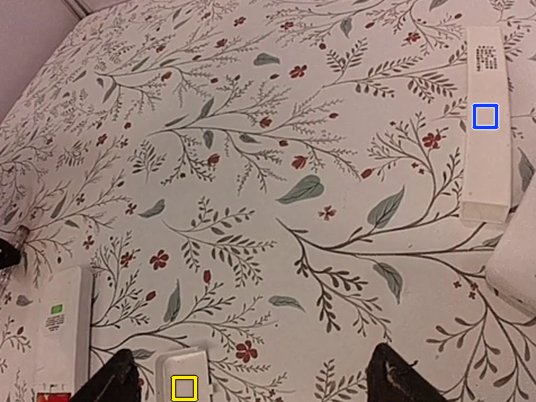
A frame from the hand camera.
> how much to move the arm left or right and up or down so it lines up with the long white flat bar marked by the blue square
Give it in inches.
5.7 to the right, 1.2 up
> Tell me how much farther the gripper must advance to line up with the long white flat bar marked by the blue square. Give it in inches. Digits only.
5.3
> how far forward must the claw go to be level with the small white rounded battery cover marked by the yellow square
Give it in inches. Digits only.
2.9
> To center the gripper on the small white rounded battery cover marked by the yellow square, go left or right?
left
